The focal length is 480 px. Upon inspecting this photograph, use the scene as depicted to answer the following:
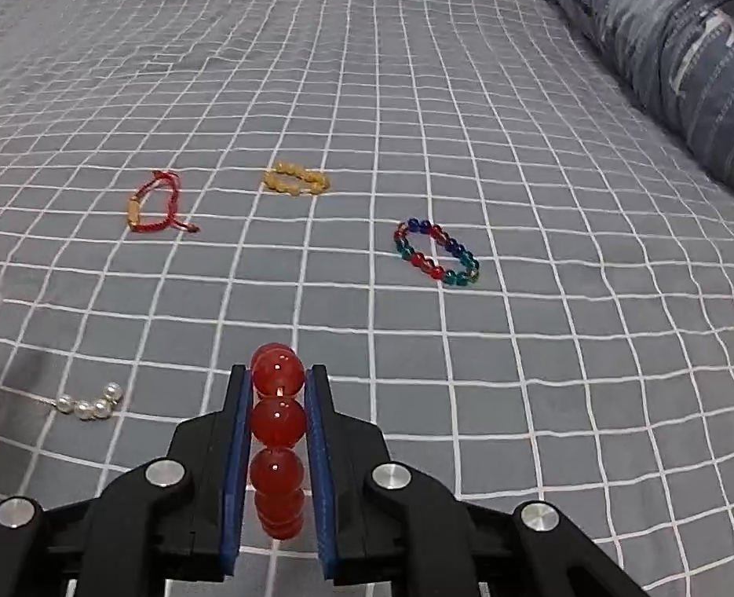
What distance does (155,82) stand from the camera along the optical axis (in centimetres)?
56.8

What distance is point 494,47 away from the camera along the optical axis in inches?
28.50

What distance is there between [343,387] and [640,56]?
0.664 metres

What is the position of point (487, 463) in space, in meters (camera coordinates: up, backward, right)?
(-0.095, -0.265, 0.073)

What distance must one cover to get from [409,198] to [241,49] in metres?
0.436

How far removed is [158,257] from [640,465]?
37.5cm

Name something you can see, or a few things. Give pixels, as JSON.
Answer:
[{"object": "short pearl strand", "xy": [100, 408]}, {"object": "multicoloured bead bracelet", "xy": [440, 252]}, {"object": "red string bracelet", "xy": [157, 203]}, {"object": "yellow bead bracelet", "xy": [296, 180]}, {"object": "red bead bracelet", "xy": [276, 427]}]

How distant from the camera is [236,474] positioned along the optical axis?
7.6 centimetres

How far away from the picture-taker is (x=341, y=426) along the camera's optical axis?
3.70 inches

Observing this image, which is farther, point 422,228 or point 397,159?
point 397,159

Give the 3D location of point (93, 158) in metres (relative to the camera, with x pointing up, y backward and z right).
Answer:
(0.147, -0.434, -0.285)

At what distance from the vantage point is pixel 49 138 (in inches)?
18.01

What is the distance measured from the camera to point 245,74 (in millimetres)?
594

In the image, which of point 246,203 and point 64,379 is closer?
point 64,379

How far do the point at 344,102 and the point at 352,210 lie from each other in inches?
8.63

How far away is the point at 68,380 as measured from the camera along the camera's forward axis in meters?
0.266

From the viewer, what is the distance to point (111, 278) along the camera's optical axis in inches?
12.74

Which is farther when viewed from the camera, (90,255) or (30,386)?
(90,255)
